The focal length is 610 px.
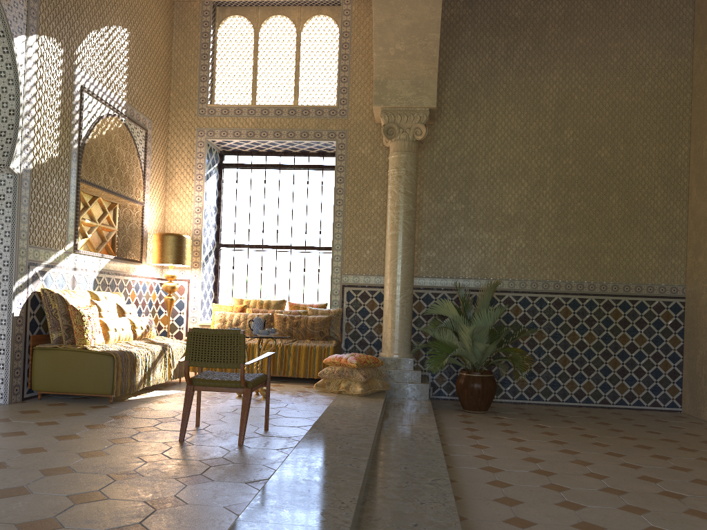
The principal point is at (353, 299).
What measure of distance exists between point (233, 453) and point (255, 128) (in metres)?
8.77

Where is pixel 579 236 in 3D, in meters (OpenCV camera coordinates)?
(4.60, -1.28, 12.43)

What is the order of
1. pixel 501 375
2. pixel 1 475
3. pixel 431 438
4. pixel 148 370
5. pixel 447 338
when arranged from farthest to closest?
pixel 501 375 > pixel 447 338 > pixel 148 370 > pixel 431 438 > pixel 1 475

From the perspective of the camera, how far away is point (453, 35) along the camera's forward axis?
12727 mm

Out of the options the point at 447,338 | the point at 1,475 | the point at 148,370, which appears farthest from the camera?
the point at 447,338

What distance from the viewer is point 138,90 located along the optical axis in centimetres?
1173

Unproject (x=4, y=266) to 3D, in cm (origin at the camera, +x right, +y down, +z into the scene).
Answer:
(-470, -44, 823)

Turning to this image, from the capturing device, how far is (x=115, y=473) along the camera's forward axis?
5218mm

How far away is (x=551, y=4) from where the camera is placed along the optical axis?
41.2ft

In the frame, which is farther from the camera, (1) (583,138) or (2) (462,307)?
(1) (583,138)

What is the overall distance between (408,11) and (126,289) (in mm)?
7229

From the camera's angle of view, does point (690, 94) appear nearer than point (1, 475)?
No

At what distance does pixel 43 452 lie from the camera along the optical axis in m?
5.79

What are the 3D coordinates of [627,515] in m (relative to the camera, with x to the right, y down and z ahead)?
(2.58, 2.03, 5.75)

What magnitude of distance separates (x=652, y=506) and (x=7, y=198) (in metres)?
8.63

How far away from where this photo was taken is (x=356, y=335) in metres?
12.8

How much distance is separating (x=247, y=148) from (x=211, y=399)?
664cm

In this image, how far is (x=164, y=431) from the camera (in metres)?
6.91

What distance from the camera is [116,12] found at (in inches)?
424

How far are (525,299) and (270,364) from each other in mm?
7001

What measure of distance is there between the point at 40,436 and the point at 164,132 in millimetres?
8322

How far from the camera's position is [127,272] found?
455 inches

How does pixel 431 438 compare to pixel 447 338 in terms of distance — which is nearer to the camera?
pixel 431 438
